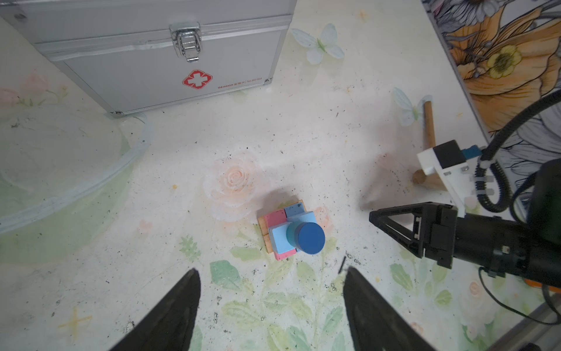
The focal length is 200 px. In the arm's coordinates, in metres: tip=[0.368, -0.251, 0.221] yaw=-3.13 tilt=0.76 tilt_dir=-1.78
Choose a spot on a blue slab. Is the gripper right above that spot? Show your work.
Blue slab: pixel (277, 232)
Going straight down, the gripper lands at: (241, 246)
Error right in the picture ≈ 0.039 m
Error up in the picture ≈ 0.021 m
Picture right, in the arm's axes = (cos(yaw), sin(yaw)) = (cos(-3.13), sin(-3.13)) = (-1.000, -0.012)
Picture up, in the arm's axes = (-sin(yaw), cos(yaw)) = (0.012, -1.000)
Move = error right · picture right + error up · picture up = 0.039 · (-1.000, -0.012) + 0.021 · (0.012, -1.000) = (-0.039, -0.021) m
Goal = tip + move = (0.368, -0.251) + (-0.039, -0.021) = (0.329, -0.272) m
Length of the move = √((-0.039)² + (-0.021)²) = 0.044 m
Lined up (within 0.02 m)? 0.044 ≥ 0.02, so no
